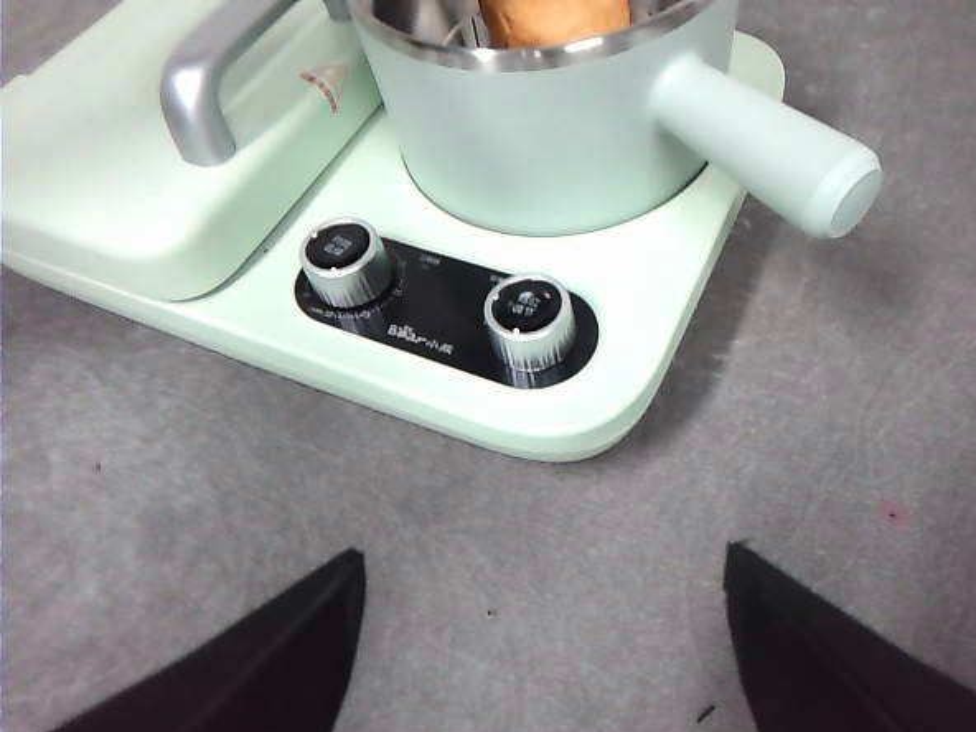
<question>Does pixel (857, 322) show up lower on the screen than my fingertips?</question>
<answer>no</answer>
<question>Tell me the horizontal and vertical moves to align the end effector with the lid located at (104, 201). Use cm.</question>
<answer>left 18.3, up 3.4</answer>
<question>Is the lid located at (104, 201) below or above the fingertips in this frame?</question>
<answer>above</answer>
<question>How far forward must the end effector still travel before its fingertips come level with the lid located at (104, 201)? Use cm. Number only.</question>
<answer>21.7</answer>
